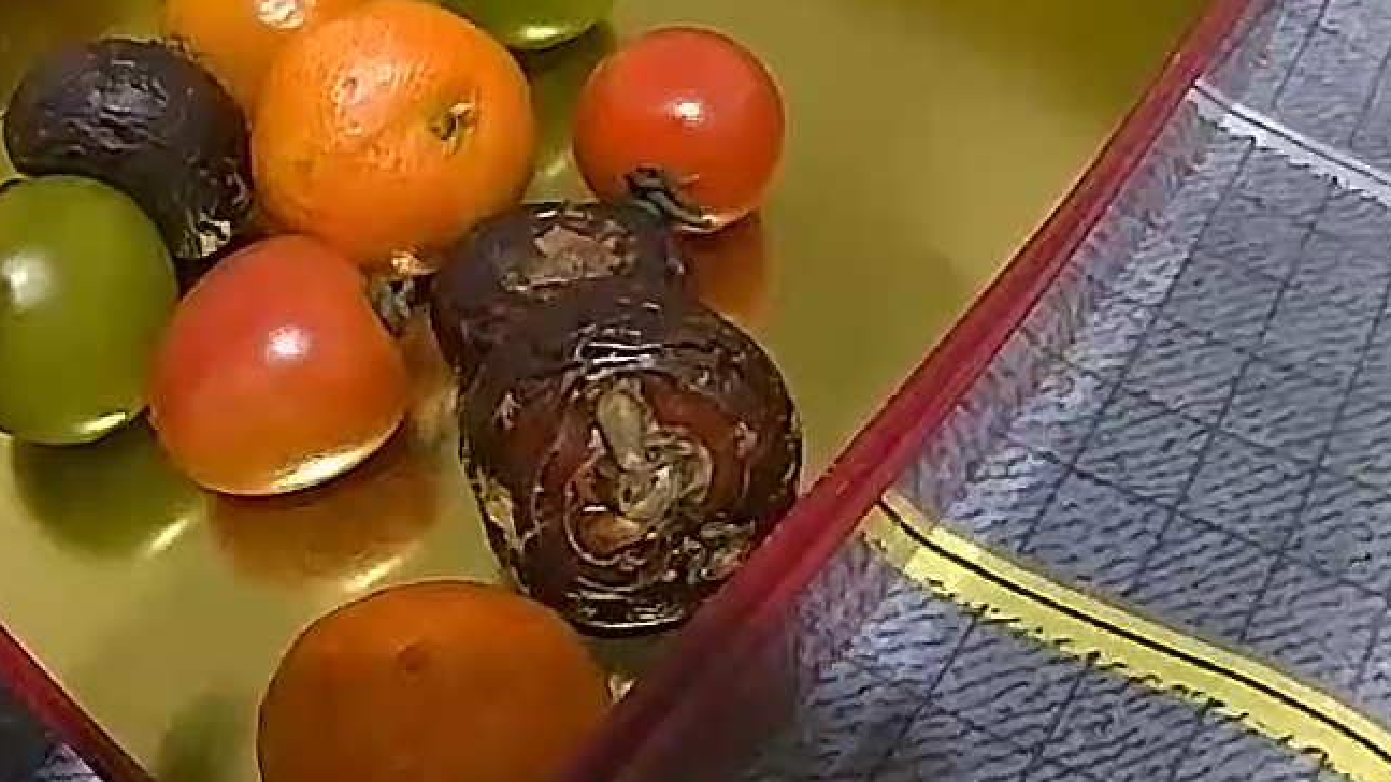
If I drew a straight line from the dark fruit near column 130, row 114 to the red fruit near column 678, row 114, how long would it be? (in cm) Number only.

7.7

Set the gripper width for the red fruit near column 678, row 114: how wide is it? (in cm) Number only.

2.9

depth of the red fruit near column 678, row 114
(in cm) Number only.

18.0

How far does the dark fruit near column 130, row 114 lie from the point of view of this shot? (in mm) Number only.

173

